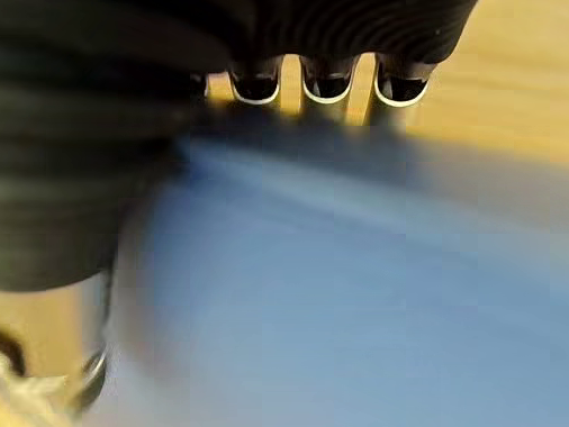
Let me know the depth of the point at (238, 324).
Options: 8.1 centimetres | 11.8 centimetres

8.1 centimetres

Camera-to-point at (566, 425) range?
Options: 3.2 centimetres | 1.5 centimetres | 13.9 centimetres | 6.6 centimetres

6.6 centimetres

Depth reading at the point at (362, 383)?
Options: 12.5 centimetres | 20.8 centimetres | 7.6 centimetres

7.6 centimetres

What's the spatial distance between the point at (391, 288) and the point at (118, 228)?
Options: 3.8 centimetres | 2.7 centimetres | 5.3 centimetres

5.3 centimetres

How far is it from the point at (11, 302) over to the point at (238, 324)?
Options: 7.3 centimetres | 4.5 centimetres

4.5 centimetres

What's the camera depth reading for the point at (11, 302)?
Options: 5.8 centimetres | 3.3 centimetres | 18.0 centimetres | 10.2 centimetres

5.8 centimetres

